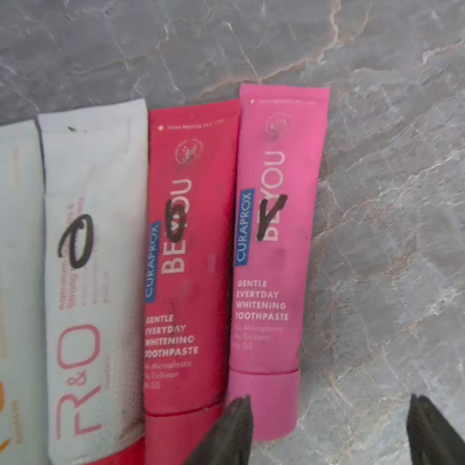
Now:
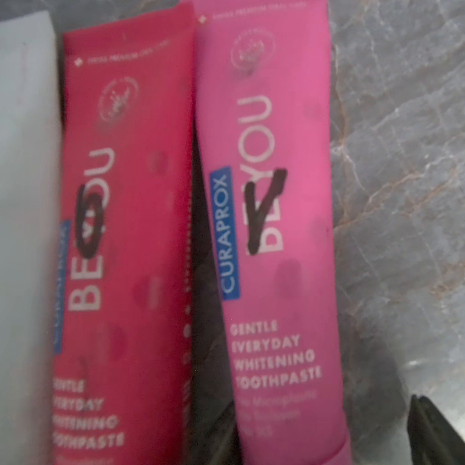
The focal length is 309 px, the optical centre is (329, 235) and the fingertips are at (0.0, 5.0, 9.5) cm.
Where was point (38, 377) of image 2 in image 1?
[136, 315]
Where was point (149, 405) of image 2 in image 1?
[213, 329]
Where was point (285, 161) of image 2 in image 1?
[287, 190]
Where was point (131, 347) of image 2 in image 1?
[203, 295]
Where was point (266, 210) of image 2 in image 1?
[271, 216]
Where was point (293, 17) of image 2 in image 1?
[306, 109]
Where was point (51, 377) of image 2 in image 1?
[144, 316]
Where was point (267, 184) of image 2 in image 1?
[274, 202]
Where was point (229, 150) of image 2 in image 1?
[255, 179]
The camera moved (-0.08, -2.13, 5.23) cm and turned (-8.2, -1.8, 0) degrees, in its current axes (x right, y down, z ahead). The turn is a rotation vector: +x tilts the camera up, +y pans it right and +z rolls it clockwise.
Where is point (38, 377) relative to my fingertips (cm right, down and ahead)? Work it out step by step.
Same point in image 1: (136, 315)
Lens distortion: small
Corrected for the turn = (136, 315) rotated by (8.2, 1.8, 0) degrees = (154, 268)
Parallax in x = 154 - 38 = 116 px
Pixels from centre = 154 - 329 = -175 px
Depth = (focal length · move right - pixels from centre · move ahead) / parallax = (309 · (-0.08) - (-175) · 5.23) / 116 = (-24.72 - (-915.25)) / 116 = 890.53 / 116 = 7.7 cm
Right of the camera ≈ -7.3 cm
Down from the camera ≈ 3.3 cm
From the fingertips = (right, down, depth) - fingertips = (-7.3, 3.3, 7.7) - (0.0, 5.0, 9.5) = (-7.3, -1.7, -1.8) cm
Would the fingertips close on that exact spot? no
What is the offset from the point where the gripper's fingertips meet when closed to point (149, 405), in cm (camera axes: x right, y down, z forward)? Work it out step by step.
Same point in image 1: (213, 329)
Lens distortion: small
Corrected for the turn = (213, 329) rotated by (8.2, 1.8, 0) degrees = (227, 282)
Parallax in y = 282 - 405 = -123 px
Pixels from centre = 282 - 235 = 47 px
Depth = (focal length · move down - pixels from centre · move ahead) / parallax = (309 · (-2.13) - 47 · 5.23) / (-123) = (-658.17 - 245.81) / (-123) = -903.98 / (-123) = 7.3 cm
Right of the camera ≈ -4.3 cm
Down from the camera ≈ 3.8 cm
From the fingertips = (right, down, depth) - fingertips = (-4.3, 3.8, 7.3) - (0.0, 5.0, 9.5) = (-4.3, -1.2, -2.2) cm
Would the fingertips close on that exact spot? no
